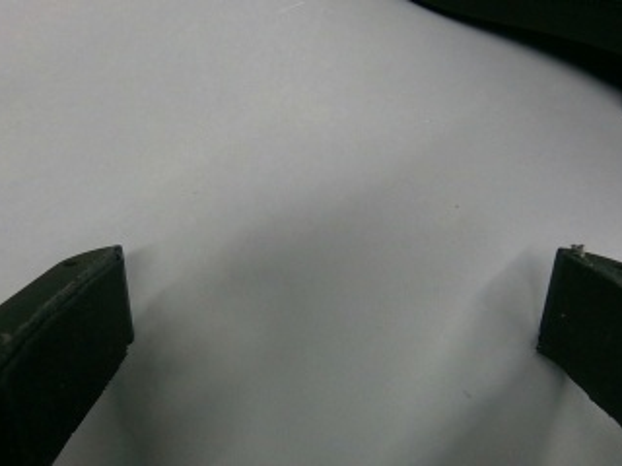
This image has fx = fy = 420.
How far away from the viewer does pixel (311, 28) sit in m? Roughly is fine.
0.15

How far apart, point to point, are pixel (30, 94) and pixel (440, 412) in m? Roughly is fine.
0.15

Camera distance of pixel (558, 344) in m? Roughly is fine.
0.09

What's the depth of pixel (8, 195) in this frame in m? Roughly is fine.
0.12

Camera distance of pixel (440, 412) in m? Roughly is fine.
0.10

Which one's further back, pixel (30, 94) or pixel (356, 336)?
pixel (30, 94)

